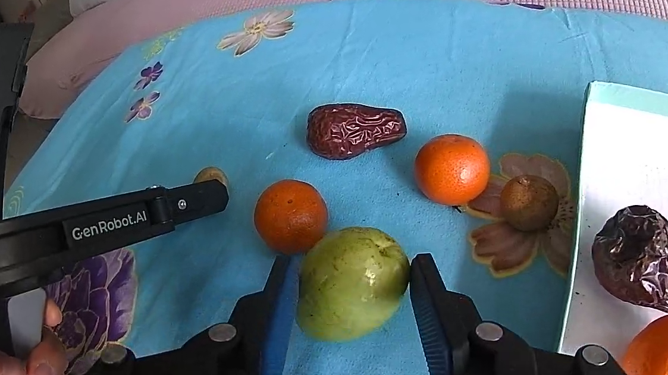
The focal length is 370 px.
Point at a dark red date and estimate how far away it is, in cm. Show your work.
Pixel: (340, 130)
Endpoints: (307, 131), (406, 131)
Size in pixels = 406 - 307 = 99 px
Actual size: about 5.5 cm
Distance = focal length * actual size / size in pixels = 370 * 5.5 / 99 = 20.6 cm
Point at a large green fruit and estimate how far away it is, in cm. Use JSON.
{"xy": [353, 277], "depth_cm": 10.9}
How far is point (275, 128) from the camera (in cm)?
24.2
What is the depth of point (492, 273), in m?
0.144
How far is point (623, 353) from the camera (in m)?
0.099
